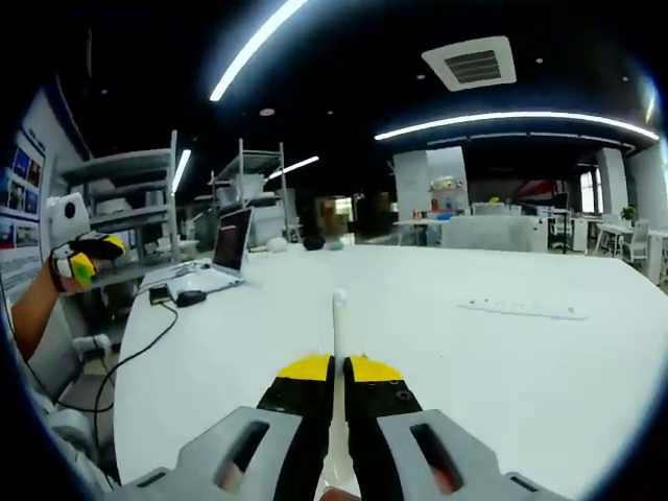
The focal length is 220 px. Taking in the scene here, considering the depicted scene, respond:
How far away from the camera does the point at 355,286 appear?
22.89 inches

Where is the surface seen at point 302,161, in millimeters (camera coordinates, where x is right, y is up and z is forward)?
(-945, 2323, 5241)

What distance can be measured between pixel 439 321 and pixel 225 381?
34.5cm

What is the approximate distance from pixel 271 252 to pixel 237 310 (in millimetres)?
906

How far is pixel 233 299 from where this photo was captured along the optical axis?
0.549m

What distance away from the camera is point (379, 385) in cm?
7.5

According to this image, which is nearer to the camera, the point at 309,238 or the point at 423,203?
the point at 309,238

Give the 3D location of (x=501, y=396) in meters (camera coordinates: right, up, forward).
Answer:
(0.173, -0.154, 0.149)

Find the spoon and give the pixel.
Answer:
[337, 344]

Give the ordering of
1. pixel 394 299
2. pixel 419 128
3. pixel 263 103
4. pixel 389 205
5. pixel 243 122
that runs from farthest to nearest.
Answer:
1. pixel 389 205
2. pixel 419 128
3. pixel 243 122
4. pixel 263 103
5. pixel 394 299

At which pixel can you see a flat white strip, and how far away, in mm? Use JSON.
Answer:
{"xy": [519, 308], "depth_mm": 312}

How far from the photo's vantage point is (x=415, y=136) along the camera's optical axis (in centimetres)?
412.9

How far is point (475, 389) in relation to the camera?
17.3cm

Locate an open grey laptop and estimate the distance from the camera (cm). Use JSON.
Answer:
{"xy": [219, 256], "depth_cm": 83.4}

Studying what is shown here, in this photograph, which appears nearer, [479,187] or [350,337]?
[350,337]

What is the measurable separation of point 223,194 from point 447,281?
133.57 inches

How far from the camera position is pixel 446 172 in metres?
3.552

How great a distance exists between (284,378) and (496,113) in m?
4.117

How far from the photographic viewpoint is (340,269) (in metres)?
0.772

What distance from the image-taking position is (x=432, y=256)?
82.9 centimetres
